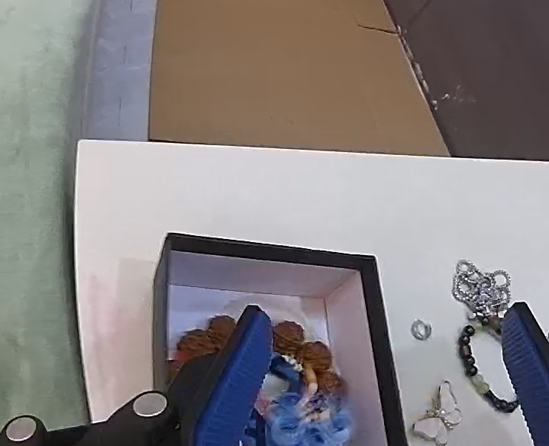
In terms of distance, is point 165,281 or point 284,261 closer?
point 165,281

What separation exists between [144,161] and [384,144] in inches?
32.18

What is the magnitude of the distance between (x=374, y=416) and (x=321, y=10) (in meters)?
1.192

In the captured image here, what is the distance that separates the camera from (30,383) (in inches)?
8.13

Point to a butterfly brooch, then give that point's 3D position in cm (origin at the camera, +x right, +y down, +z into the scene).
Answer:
(440,415), at (9.8, 12.3, 26.5)

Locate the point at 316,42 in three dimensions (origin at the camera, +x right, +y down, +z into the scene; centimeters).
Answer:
(9.3, -44.9, 111.3)

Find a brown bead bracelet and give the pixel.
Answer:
(307,342)

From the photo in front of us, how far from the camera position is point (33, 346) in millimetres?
217

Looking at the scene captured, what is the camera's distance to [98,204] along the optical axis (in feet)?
0.852

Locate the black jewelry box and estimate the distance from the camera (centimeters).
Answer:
(363, 379), 22.4 centimeters

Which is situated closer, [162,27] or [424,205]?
[424,205]

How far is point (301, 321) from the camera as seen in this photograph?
0.867 ft

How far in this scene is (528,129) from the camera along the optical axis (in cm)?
85.2

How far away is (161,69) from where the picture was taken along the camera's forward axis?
35.98 inches

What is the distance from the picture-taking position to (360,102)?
3.485ft

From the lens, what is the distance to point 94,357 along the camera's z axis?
0.221 metres

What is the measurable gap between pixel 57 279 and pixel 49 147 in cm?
8.5

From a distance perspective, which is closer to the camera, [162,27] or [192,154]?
[192,154]

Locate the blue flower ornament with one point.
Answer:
(307, 429)

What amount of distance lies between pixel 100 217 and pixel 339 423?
16.9 centimetres

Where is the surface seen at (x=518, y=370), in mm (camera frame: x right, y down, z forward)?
(54, 35, 93)

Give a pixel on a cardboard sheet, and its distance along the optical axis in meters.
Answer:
(270, 48), 1.046 meters

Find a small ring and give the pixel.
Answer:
(421,330)
